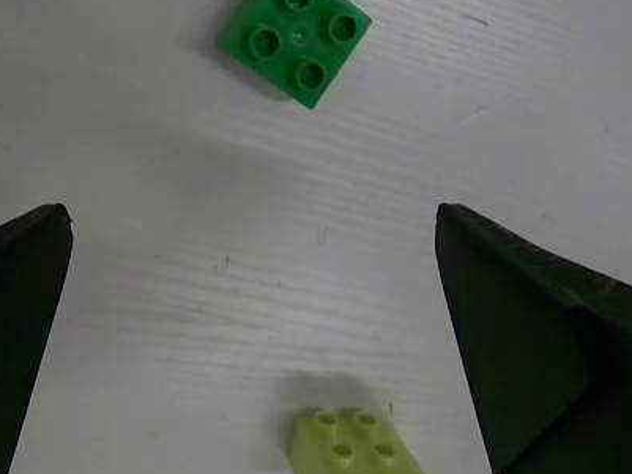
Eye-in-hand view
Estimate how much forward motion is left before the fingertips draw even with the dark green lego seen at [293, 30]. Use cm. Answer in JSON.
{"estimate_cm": 5.2}
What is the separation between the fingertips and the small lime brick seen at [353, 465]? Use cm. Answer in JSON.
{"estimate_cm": 11.0}
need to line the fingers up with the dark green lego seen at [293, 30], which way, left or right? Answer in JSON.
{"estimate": "right"}
